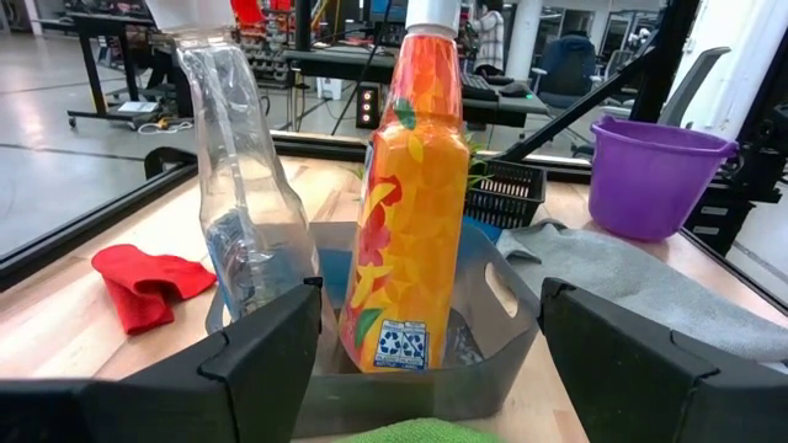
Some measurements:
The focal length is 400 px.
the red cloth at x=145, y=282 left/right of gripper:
Left.
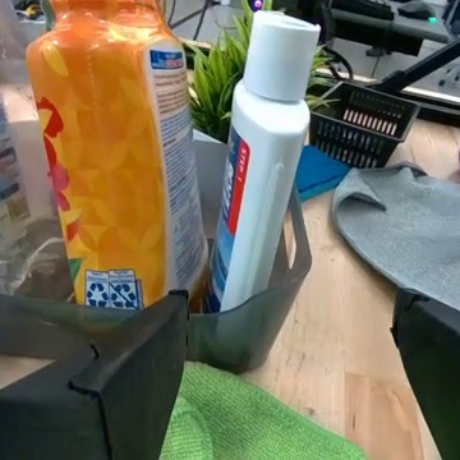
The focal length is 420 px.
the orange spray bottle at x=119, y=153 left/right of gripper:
Left.
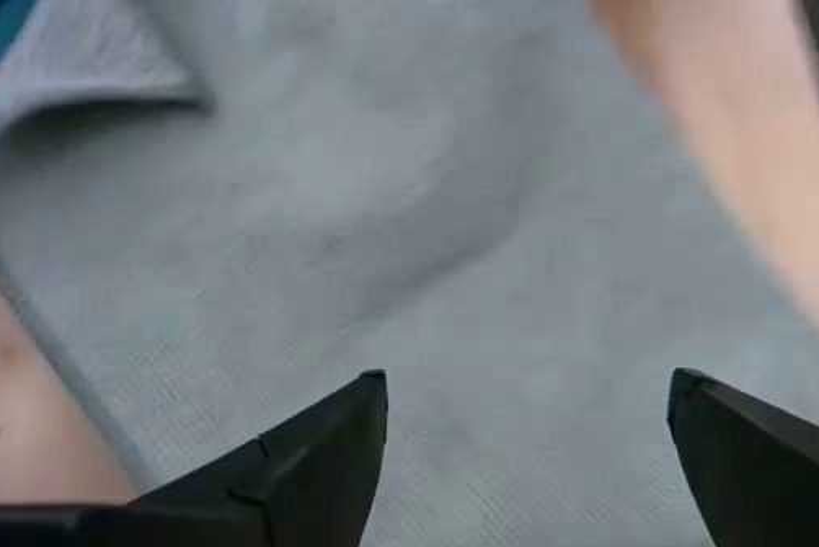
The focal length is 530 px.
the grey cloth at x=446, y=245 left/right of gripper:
Left.
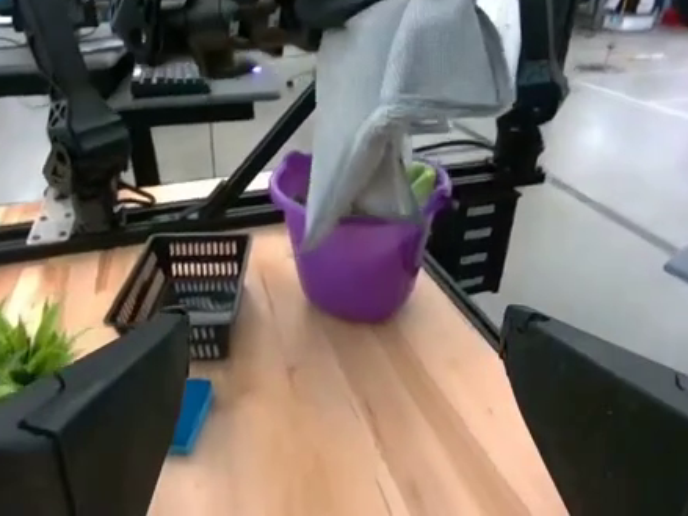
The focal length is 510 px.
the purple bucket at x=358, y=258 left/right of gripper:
Right.
